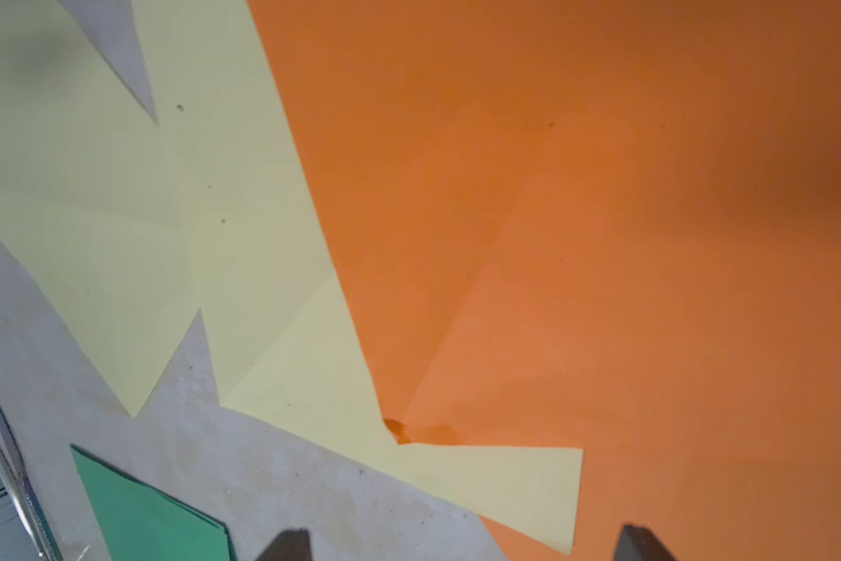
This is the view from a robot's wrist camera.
(1) What two moves in the plane at right angles to the fingers would put the TCP in line with the top orange sheet seen at [721, 206] (meters)? No need to be exact. Leave out the unit. Positive means left and down.
Solution: [-0.06, -0.05]
(2) Seen from my wrist camera, is the green paper seen at [171, 547] above or below my line, and how far (meters)? No need to be exact. Leave out the unit. Use signs: + is down.
Solution: 0.26
(3) Tell me the distance between the camera and the top orange sheet seen at [721, 206]. (in meters) No need to be exact. Leave out the unit.
Solution: 0.12
(4) The green paper seen at [171, 547] is on the left or the right of the end effector?
Solution: left
(5) What forward distance along the approach axis separates the fingertips from the green paper seen at [171, 547] (meters)? No need to be exact. Leave out the unit.
Solution: 0.18
